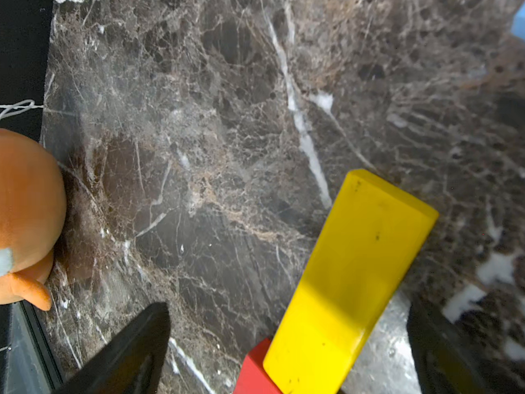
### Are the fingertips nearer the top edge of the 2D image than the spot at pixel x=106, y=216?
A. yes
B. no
B

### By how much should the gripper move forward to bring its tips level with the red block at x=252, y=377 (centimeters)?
0.6 centimeters

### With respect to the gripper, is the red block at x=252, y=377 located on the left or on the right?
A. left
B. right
A

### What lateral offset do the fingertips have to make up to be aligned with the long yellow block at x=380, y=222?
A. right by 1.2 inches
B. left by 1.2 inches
A

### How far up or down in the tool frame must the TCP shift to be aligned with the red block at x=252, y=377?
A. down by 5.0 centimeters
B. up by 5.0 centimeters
A

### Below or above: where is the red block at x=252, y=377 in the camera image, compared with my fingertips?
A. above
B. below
B

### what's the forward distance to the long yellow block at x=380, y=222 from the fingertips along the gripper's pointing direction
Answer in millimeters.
8 millimeters

